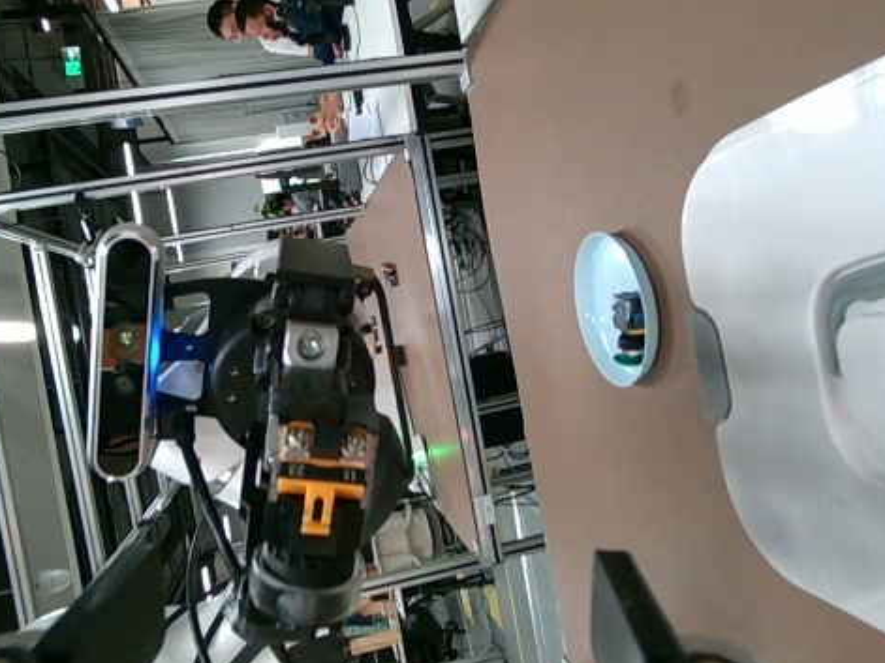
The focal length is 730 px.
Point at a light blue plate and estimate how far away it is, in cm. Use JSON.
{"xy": [607, 269], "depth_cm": 87.3}
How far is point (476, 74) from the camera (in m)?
1.300
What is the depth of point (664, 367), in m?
0.798
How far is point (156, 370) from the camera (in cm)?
39.1
